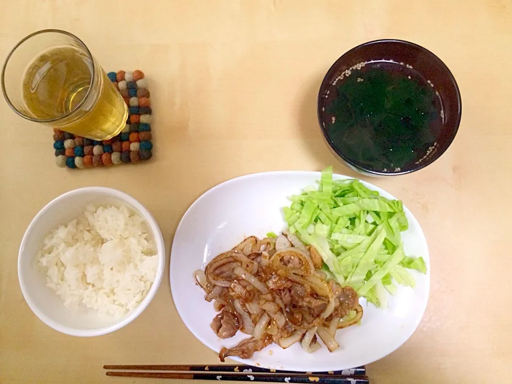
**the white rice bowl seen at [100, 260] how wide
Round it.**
4 in

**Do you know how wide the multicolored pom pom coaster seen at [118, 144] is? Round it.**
4 in

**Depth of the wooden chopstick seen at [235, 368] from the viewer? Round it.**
17 in

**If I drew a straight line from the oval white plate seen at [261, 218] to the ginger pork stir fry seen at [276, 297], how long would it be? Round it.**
3 in

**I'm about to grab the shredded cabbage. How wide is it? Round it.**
3 in

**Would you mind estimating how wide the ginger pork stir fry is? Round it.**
6 in

